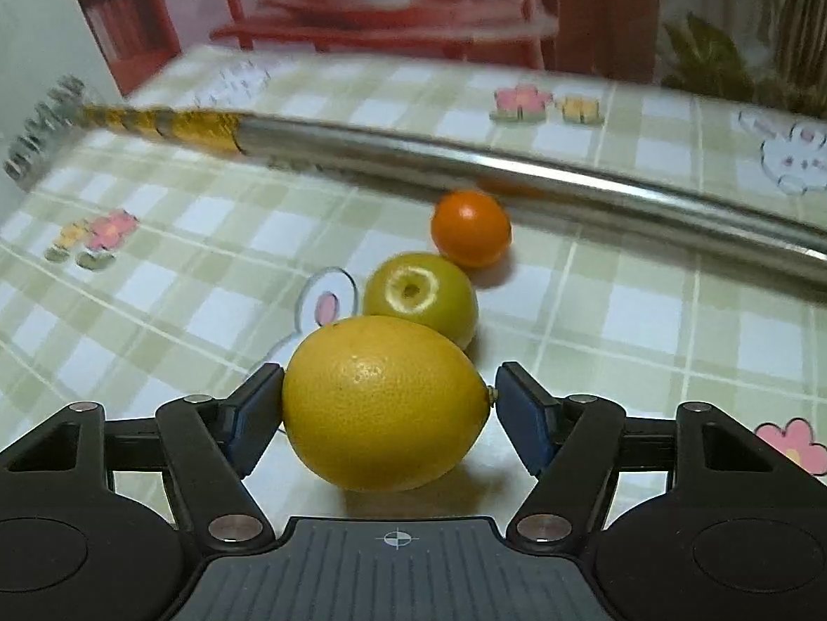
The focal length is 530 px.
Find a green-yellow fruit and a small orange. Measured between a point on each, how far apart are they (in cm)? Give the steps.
Green-yellow fruit: at (421, 295), depth ≈ 20.4 cm
Small orange: at (472, 228), depth ≈ 24.1 cm
Gap in the image plane ≈ 3.8 cm
Depth gap = 24.1 - 20.4 = 3.7 cm
Distance = √(gap in the image plane² + depth gap²) = √(3.8² + 3.7²) = 5.3 cm
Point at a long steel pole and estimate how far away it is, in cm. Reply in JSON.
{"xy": [556, 174], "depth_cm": 25.6}
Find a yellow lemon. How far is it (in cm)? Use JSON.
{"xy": [386, 401], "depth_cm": 12.3}
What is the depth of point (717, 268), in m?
0.229
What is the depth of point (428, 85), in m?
0.395
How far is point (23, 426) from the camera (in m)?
0.235
